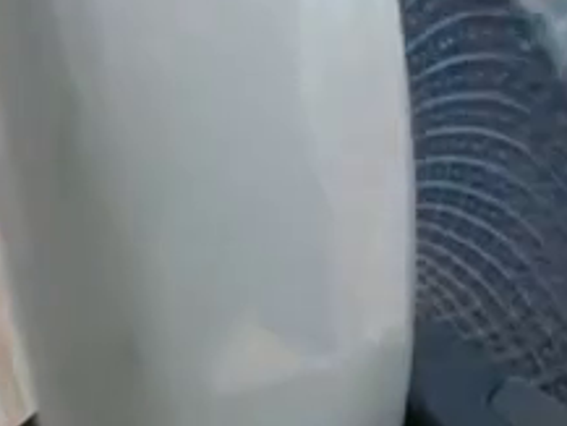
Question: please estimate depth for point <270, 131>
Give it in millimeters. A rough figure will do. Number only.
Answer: 62

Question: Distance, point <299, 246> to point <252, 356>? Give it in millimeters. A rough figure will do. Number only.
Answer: 9

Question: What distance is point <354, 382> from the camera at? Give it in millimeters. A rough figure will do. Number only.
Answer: 68

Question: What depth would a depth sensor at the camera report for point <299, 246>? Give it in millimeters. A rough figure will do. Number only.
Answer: 64

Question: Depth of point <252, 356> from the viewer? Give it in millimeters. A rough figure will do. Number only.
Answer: 60

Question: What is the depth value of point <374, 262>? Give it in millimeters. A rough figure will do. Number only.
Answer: 69

